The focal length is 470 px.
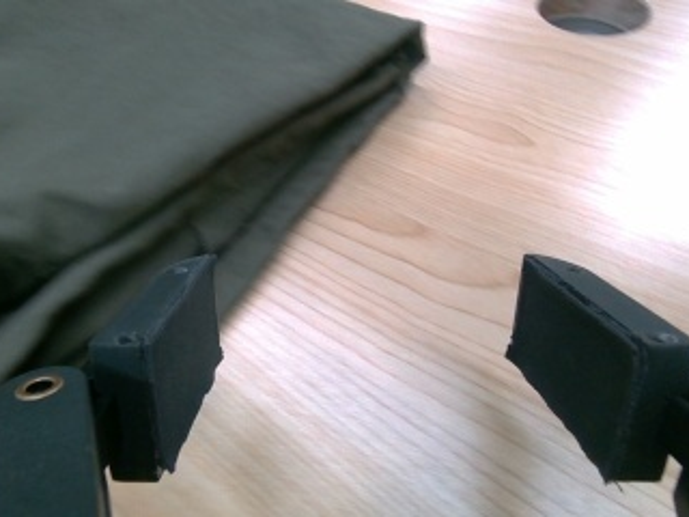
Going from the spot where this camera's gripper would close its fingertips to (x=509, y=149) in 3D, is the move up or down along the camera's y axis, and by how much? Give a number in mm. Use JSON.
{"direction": "up", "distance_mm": 47}

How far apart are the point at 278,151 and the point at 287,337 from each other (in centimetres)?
6.9

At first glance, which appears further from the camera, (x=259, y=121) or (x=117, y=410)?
(x=259, y=121)

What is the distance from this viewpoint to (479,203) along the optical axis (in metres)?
0.16

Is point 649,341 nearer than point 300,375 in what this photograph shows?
Yes

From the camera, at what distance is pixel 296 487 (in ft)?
0.37

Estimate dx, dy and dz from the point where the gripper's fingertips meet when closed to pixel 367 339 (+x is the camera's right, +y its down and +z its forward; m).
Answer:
(0.001, 0.017, 0.022)

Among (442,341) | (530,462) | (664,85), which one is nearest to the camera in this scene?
(530,462)

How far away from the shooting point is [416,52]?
0.20 metres

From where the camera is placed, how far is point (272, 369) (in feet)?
0.43

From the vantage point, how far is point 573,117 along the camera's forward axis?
18.3 centimetres

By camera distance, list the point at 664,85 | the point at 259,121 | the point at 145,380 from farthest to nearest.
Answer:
the point at 664,85, the point at 259,121, the point at 145,380

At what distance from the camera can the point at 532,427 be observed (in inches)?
4.62

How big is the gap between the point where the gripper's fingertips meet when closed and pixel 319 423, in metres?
0.04

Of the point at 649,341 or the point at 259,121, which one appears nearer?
the point at 649,341

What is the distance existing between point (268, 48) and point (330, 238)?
84mm

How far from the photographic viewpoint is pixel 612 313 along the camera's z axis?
0.07 m

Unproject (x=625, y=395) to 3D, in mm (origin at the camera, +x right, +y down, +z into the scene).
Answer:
(40, 20, 68)

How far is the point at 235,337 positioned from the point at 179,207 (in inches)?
1.76

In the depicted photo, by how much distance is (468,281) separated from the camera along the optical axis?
0.14 metres

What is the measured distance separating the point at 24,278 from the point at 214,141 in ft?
0.23

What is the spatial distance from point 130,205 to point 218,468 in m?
0.08

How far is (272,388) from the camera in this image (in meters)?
0.13

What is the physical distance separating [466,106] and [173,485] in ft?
0.55

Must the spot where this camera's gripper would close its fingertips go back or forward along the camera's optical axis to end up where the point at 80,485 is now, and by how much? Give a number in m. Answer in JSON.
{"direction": "back", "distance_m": 0.065}

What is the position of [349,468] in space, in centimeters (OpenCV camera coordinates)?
(0.1, 5.1, 11.5)

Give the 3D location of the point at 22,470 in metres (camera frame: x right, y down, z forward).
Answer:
(-0.035, 0.023, 0.049)
